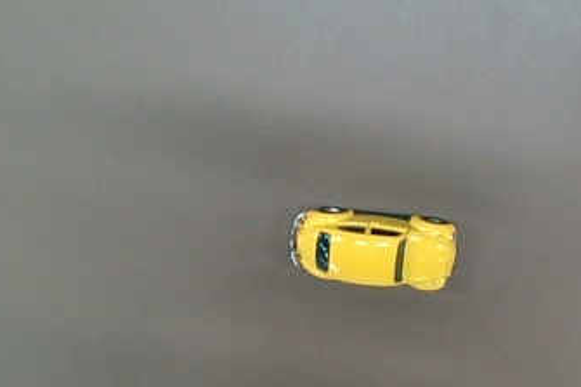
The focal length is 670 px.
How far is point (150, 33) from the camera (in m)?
0.424
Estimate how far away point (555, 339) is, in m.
0.481
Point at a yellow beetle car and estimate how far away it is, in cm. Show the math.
Pixel: (340, 243)
Edges: (292, 239), (454, 257)
Apparent size = √((454 - 292)² + (257 - 239)²) = 163 px
Actual size ≈ 10.7 cm
Distance = focal length × actual size / apparent size = 670 × 10.7 / 163 = 44.0 cm
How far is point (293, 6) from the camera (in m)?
0.417
